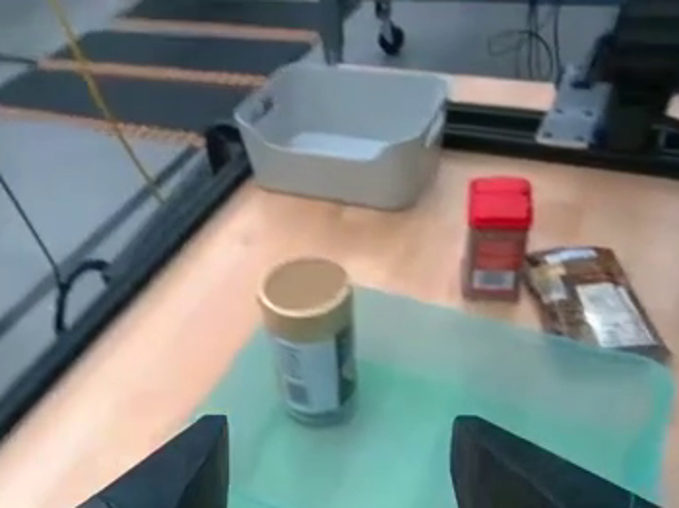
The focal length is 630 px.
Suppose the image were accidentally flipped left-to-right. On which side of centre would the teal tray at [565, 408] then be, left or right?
left
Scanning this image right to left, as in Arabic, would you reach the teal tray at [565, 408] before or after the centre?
before
